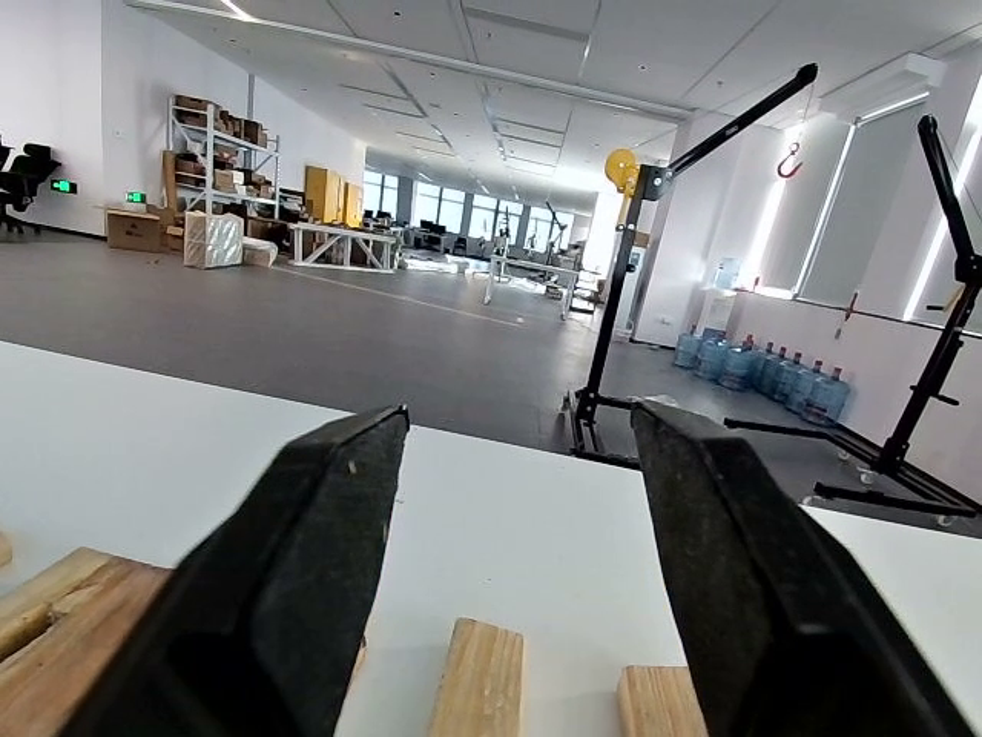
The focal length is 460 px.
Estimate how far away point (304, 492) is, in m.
0.062
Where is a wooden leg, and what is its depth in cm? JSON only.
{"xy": [479, 697], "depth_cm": 19.6}
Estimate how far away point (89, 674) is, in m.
0.170
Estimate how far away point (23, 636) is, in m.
0.183
